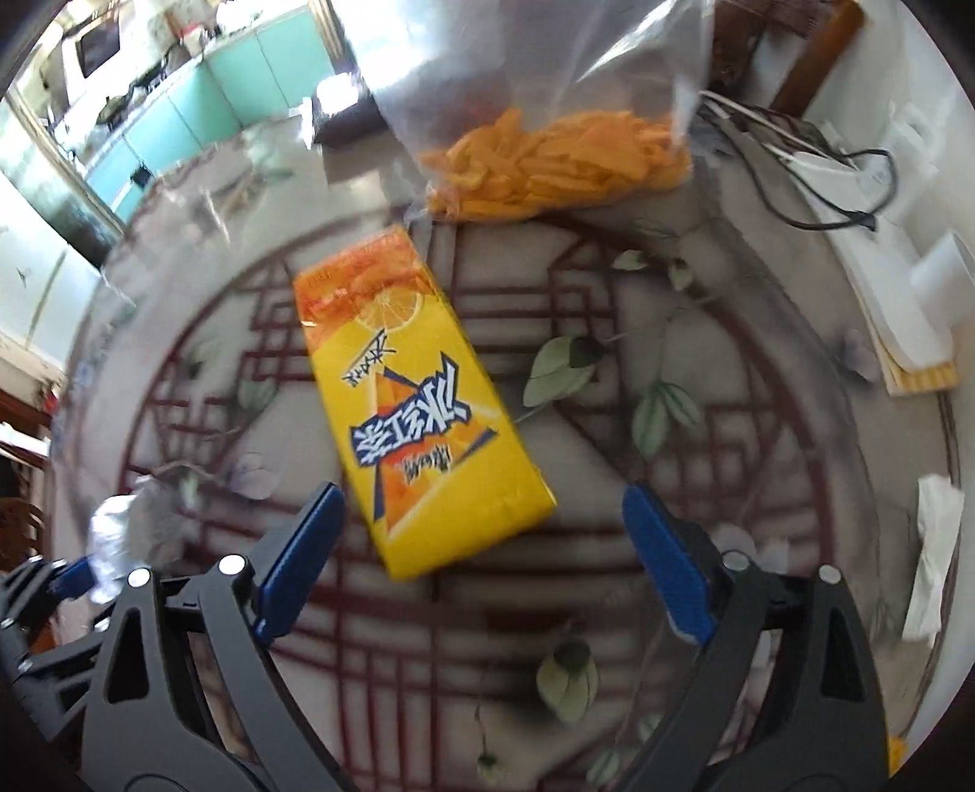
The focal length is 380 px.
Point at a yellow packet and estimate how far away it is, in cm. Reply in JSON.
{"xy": [445, 479], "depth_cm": 11.2}
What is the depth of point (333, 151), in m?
0.248
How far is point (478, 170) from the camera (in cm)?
17.1
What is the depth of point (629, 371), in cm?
15.9
